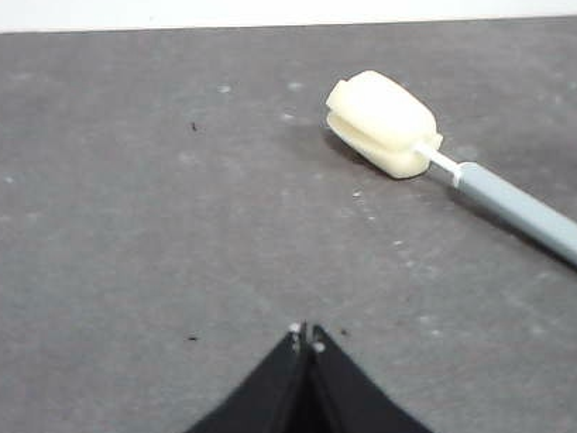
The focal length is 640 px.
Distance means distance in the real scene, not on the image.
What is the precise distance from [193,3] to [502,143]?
1.275ft

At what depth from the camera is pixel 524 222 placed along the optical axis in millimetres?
364

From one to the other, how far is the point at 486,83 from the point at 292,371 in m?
0.533

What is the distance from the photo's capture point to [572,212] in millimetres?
403

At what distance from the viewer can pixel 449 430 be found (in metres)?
0.259

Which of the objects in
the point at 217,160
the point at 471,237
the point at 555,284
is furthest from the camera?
the point at 217,160

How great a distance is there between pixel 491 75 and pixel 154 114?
316 millimetres

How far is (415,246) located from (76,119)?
0.974 feet

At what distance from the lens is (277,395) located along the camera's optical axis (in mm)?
99

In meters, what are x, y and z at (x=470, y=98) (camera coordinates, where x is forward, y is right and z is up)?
(0.561, 0.160, 0.104)

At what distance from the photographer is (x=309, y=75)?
0.605 meters

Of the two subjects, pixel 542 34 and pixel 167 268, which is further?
pixel 542 34

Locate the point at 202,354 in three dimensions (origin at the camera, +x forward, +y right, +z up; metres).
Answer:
(0.294, -0.039, -0.063)

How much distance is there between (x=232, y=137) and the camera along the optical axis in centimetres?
49.0

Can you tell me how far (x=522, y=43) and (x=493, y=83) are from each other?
5.33 inches

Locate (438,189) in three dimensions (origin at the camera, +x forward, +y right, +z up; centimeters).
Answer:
(42.7, 10.0, 1.8)

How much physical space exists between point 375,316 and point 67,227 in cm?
19.1

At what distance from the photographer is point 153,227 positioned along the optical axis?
0.384 meters

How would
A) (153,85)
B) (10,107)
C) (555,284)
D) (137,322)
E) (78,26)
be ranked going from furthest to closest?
(78,26), (153,85), (10,107), (555,284), (137,322)

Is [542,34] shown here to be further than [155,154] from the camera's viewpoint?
Yes

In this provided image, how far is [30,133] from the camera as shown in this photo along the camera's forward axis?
0.491 m

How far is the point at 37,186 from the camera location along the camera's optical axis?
422 mm
